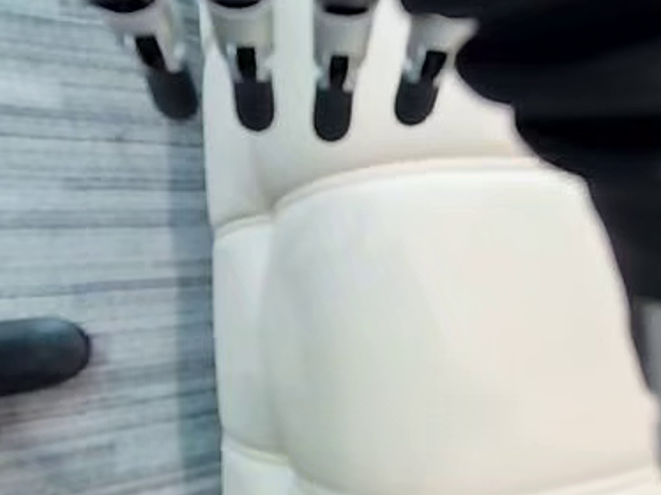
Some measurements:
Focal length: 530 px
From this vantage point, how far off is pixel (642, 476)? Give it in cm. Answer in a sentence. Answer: Pixel (642, 476) has a depth from the camera of 32.0 cm.
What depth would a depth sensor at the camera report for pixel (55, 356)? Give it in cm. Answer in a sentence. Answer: In camera coordinates, pixel (55, 356) has a depth of 49.9 cm.
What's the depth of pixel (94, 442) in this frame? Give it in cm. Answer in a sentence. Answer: The estimated depth of pixel (94, 442) from the camera is 53.4 cm.
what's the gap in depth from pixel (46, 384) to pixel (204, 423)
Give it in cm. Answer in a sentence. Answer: The depth gap between pixel (46, 384) and the farther pixel (204, 423) is 7.6 cm.
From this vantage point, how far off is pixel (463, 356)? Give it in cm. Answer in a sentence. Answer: Seen from the camera, pixel (463, 356) lies at a depth of 28.1 cm.
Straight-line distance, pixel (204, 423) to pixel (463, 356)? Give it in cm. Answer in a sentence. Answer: A string stretched from pixel (204, 423) to pixel (463, 356) would measure 38.4 cm.
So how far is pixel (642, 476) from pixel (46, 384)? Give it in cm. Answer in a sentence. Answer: Going straight from pixel (642, 476) to pixel (46, 384) covers 48.0 cm.
